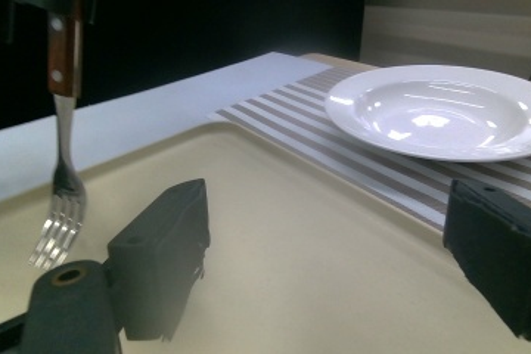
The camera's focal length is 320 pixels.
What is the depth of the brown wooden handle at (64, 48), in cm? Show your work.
True span ≈ 1.7 cm
Edge pixels: (50, 48), (82, 48)
Span in pixels = 82 - 50 = 32 px
Depth = focal length × true span / span in pixels = 320 × 1.7 / 32 = 17.0 cm
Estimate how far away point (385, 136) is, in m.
0.301
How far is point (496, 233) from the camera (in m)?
0.070
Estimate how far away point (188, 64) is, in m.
0.760
